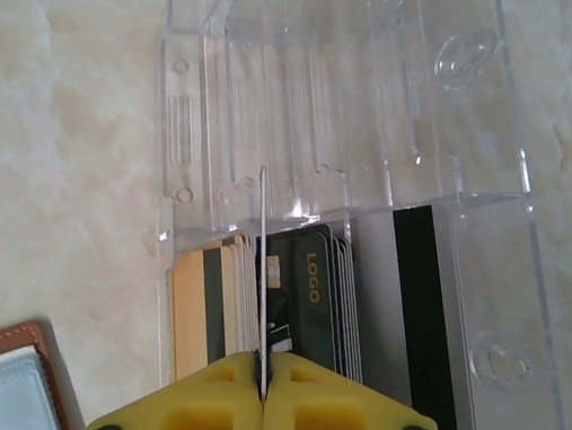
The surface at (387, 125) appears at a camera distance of 23.5cm.
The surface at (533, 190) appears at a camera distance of 25.7cm.
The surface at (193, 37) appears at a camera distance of 21.0cm.
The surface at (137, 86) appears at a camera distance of 19.9cm.
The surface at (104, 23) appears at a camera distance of 19.9cm.
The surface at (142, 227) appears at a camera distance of 19.0cm.
